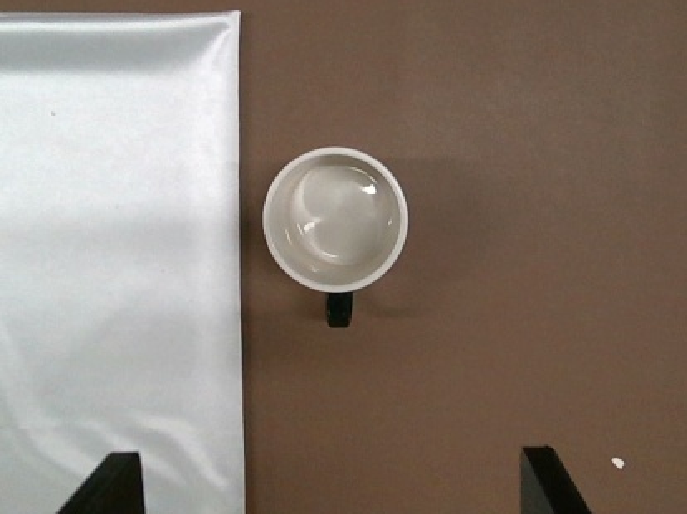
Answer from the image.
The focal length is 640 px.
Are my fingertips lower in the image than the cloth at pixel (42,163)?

Yes.

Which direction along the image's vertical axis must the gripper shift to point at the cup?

up

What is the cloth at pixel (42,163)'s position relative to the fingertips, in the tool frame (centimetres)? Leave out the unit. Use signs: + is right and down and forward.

(-24.8, -6.8, +35.2)

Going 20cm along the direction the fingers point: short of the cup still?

Yes.

